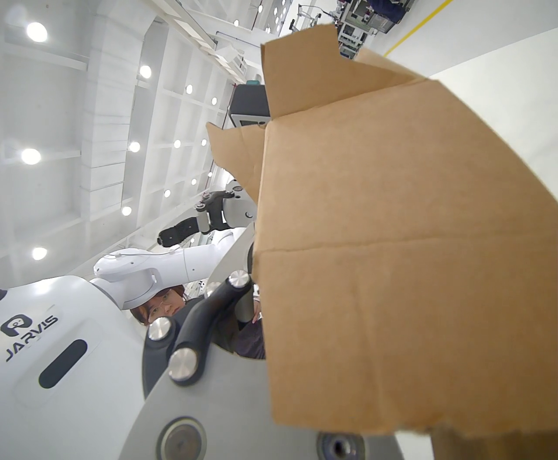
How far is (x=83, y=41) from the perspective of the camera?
299.0 cm

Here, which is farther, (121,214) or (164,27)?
(121,214)

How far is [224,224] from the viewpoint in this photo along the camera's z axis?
236 millimetres

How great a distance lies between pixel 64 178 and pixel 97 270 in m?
4.775

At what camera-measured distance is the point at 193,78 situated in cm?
513.7

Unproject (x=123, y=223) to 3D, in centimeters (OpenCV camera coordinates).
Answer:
(-367.0, 10.8, 488.0)

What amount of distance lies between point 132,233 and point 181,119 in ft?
10.618

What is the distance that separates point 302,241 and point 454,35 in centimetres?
233.7

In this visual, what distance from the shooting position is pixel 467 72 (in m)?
0.343

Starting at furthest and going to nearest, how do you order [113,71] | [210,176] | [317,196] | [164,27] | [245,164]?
[210,176] → [164,27] → [113,71] → [245,164] → [317,196]

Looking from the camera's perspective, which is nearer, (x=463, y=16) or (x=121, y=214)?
(x=463, y=16)

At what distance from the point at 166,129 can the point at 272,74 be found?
19.920ft

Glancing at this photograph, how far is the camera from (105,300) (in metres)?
0.354

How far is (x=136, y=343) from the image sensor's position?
34.2 centimetres

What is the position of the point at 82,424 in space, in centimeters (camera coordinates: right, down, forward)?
(-24.7, 26.6, 22.6)

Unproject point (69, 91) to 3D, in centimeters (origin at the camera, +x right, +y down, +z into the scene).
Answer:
(-350.6, -216.7, 321.1)

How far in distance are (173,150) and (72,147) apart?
2202mm

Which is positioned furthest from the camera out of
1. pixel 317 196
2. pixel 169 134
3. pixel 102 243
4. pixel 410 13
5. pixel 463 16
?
pixel 169 134

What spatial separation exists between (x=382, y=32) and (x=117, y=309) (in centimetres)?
463.8

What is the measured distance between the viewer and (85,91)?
11.236 ft

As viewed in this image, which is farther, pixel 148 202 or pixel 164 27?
pixel 148 202

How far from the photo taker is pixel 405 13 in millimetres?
2449

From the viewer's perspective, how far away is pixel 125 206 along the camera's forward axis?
4.813 metres
